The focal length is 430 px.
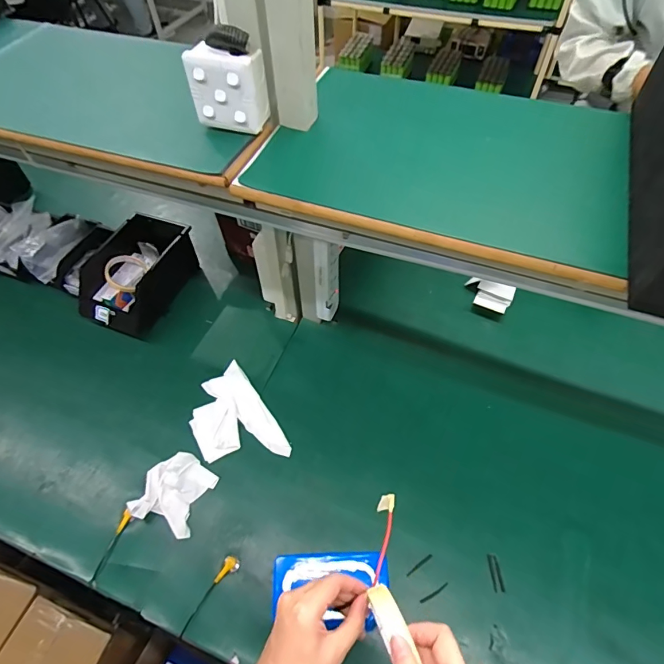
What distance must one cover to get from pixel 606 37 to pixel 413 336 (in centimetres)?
78.2

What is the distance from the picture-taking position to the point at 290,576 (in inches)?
20.94

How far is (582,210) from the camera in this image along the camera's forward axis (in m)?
0.479

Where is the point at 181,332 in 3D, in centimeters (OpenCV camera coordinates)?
(-33.8, 0.1, 97.0)

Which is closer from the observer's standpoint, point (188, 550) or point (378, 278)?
point (188, 550)

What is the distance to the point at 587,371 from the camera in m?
0.869

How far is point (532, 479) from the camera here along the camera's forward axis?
743 millimetres

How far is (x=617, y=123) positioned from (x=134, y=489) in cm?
92.4

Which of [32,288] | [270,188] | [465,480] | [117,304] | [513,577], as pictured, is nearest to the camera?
[270,188]

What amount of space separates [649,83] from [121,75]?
1389 mm

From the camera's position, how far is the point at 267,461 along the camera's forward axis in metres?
0.774

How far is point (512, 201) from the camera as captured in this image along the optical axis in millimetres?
499

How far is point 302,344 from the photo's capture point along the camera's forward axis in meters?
0.917

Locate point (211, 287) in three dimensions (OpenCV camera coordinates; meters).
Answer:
(-0.288, -0.107, 1.036)

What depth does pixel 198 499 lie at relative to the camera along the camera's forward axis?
2.426 ft

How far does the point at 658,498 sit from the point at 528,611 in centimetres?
29.5

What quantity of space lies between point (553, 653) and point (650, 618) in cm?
16.5

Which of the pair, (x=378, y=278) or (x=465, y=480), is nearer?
(x=465, y=480)

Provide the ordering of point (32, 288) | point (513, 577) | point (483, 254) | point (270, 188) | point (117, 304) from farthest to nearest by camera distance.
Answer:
point (32, 288)
point (117, 304)
point (513, 577)
point (270, 188)
point (483, 254)

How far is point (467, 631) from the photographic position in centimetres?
63.1

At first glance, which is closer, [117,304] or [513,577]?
[513,577]

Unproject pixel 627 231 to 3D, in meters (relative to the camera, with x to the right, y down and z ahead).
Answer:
(0.311, -0.106, 0.454)

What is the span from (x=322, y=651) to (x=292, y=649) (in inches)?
1.12
